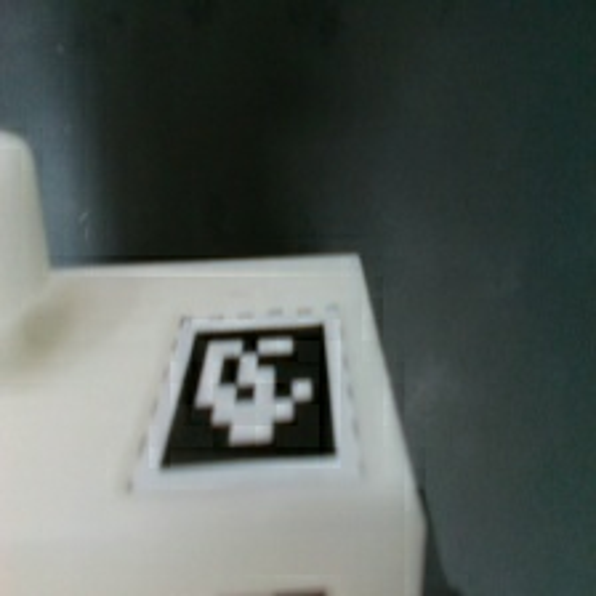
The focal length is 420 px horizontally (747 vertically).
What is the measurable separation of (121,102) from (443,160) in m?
0.095

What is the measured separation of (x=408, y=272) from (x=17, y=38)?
0.121 m

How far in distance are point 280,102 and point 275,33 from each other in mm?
11

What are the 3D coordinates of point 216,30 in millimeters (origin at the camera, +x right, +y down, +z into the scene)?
(-24, -41, 118)

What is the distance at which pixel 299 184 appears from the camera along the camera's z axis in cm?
12.8

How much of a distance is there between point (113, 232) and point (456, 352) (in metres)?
0.113

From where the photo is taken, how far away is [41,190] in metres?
0.127

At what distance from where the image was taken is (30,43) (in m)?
0.118

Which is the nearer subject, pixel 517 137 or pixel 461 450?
pixel 517 137

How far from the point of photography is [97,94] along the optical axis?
4.79 inches

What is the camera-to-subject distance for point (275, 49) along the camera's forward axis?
119 mm

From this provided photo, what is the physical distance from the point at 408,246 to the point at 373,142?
0.87 inches

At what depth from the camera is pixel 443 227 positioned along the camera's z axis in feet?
0.431

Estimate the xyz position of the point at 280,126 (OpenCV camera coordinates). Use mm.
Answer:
(-6, -28, 124)

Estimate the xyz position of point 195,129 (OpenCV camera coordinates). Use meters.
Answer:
(-0.031, -0.027, 0.124)

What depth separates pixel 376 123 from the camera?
124mm

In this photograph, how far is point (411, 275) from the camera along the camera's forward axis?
0.135 meters

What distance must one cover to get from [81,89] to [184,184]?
32 millimetres

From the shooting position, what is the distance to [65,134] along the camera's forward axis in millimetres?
124

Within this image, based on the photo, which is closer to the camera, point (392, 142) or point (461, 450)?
point (392, 142)
